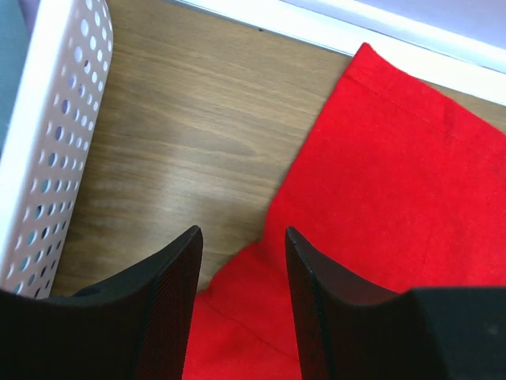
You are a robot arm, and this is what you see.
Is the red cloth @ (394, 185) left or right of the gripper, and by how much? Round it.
right 9 centimeters
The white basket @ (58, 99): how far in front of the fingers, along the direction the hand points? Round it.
3 centimeters
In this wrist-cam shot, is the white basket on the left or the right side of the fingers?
left
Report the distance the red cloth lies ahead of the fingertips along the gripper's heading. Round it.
4 centimeters
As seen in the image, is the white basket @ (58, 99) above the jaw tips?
yes
